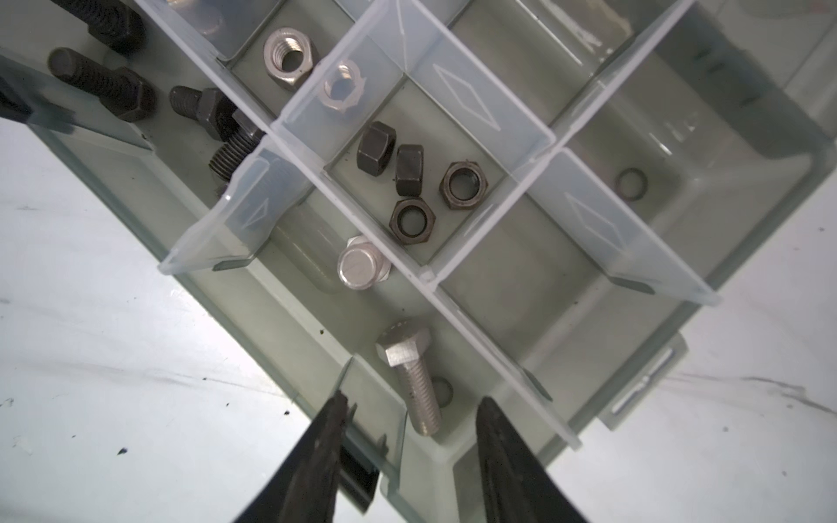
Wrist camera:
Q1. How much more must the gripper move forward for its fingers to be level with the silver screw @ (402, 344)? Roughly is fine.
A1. 4 centimeters.

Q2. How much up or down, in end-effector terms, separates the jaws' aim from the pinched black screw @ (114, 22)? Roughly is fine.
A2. Up 12 centimeters.

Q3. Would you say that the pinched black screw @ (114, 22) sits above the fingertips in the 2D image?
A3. Yes.

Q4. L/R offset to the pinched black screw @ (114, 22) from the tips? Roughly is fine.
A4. Left 14 centimeters.

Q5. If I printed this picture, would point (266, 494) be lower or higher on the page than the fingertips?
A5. Lower.

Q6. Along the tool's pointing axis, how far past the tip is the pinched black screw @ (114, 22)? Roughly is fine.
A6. 12 centimeters.

